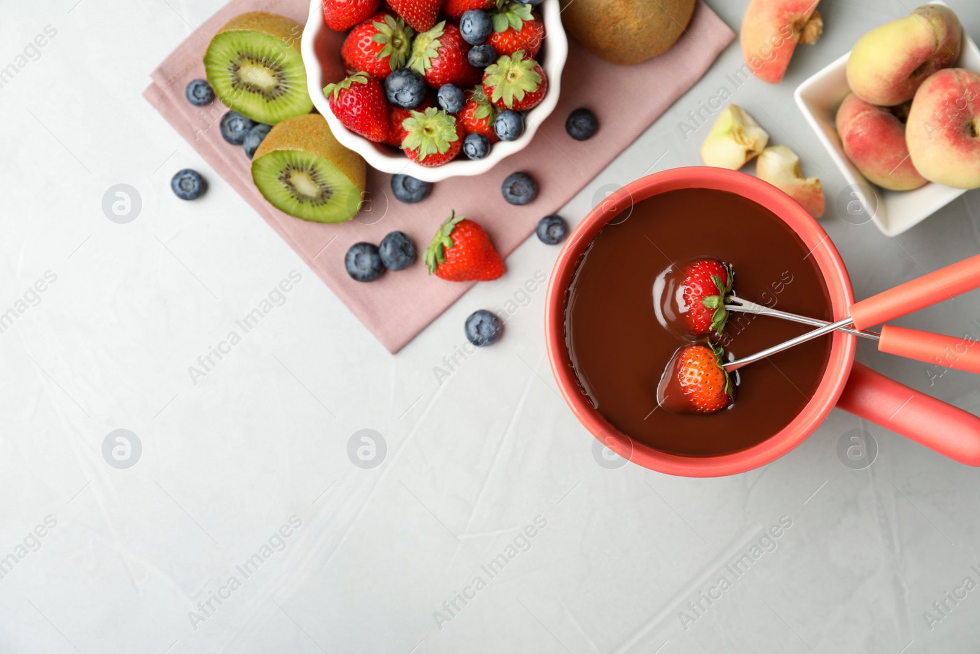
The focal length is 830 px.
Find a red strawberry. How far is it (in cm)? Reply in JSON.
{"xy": [463, 252], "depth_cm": 40.1}
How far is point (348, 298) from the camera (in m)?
0.428
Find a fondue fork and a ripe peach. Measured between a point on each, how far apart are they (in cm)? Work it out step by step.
Fondue fork: pixel (786, 315), depth ≈ 32.7 cm
Ripe peach: pixel (877, 143), depth ≈ 37.6 cm
Gap in the image plane ≈ 9.7 cm
Depth gap = 37.6 - 32.7 = 4.9 cm
Straight-line distance = √(gap in the image plane² + depth gap²) = √(9.7² + 4.9²) = 10.9 cm
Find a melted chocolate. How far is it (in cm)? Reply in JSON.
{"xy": [646, 342], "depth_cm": 34.0}
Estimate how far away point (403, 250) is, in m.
0.416
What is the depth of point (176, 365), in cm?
44.9
